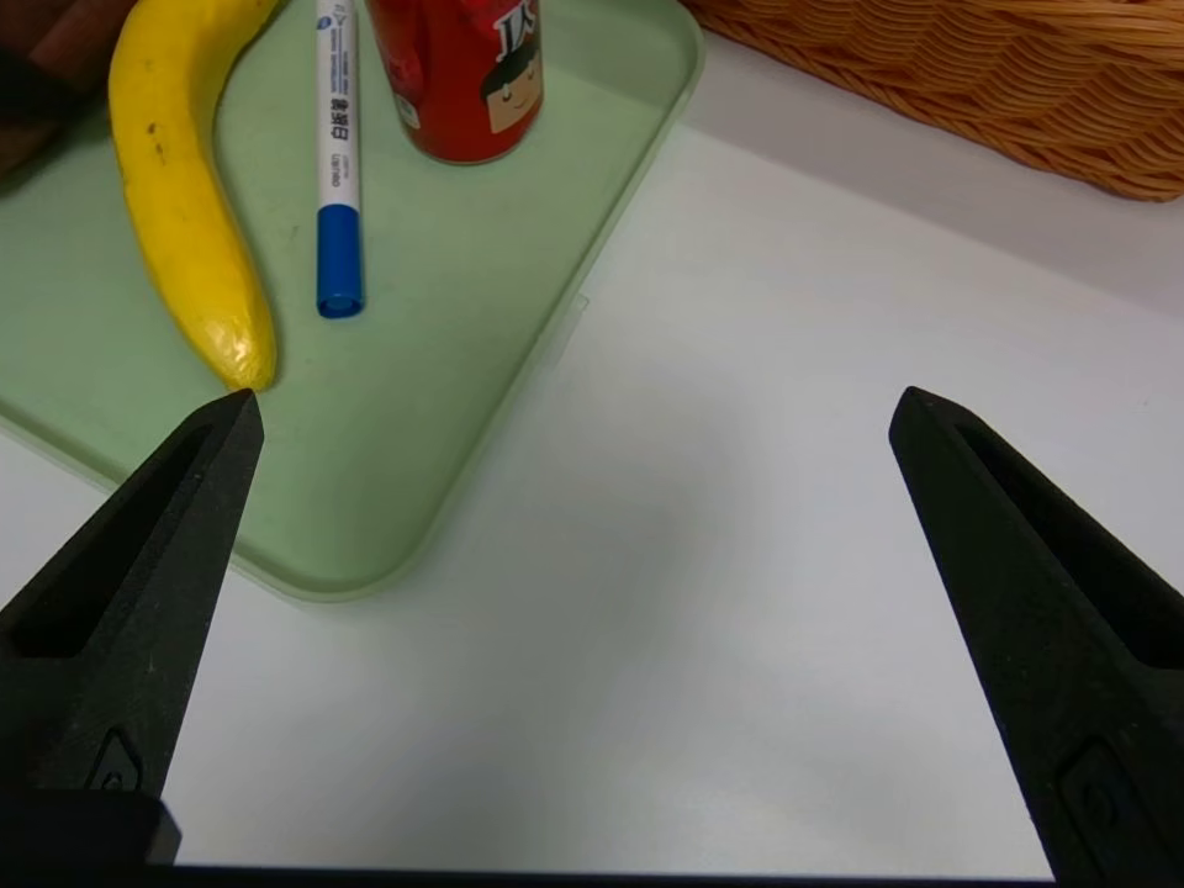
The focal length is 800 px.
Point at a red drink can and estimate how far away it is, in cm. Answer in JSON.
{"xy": [456, 45], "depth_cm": 24.8}
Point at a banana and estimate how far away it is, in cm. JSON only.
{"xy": [178, 236], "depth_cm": 26.3}
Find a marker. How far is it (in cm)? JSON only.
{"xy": [342, 300], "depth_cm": 27.9}
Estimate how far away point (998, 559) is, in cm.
8.8
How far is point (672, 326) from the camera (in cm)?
28.3
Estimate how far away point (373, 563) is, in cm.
26.0
